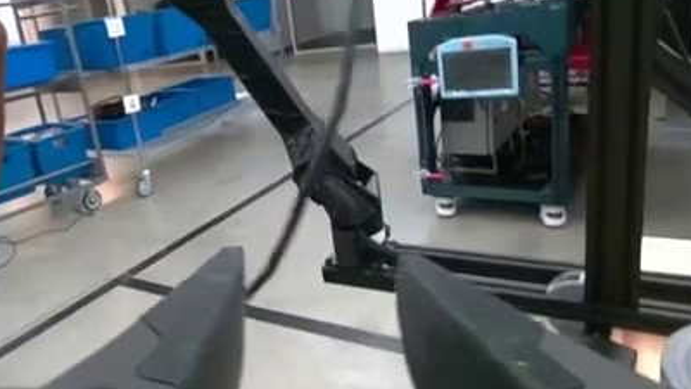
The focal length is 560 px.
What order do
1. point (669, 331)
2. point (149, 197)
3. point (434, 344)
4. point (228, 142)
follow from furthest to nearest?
1. point (228, 142)
2. point (149, 197)
3. point (669, 331)
4. point (434, 344)

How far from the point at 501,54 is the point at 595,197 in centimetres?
180.9

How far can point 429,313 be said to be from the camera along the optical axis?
88mm

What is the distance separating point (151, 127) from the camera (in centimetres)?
357.8

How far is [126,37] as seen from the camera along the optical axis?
3.213 m

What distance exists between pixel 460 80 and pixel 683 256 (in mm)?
1765

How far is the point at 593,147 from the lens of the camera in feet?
1.515

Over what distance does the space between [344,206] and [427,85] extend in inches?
74.65

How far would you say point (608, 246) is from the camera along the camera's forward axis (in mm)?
483

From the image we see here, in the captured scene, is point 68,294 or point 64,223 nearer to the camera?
point 68,294

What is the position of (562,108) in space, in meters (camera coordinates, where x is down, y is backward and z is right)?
(-0.332, -2.246, 0.813)

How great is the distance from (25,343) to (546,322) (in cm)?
202.5

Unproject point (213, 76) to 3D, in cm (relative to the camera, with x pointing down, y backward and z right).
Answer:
(-95.5, -442.6, -108.4)

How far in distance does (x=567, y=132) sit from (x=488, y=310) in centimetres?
237.0

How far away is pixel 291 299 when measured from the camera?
81.62 inches

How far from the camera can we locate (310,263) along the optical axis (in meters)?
2.321

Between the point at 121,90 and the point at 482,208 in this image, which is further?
the point at 121,90

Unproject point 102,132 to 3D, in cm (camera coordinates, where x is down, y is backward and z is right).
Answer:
(-39.2, -335.4, -153.8)

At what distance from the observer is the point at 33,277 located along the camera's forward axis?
2.460 meters

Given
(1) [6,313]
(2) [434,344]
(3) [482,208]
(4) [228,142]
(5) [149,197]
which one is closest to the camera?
(2) [434,344]

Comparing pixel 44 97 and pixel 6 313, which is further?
pixel 44 97

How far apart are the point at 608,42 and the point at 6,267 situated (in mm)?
2907

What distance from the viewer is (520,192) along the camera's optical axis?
2.429 meters
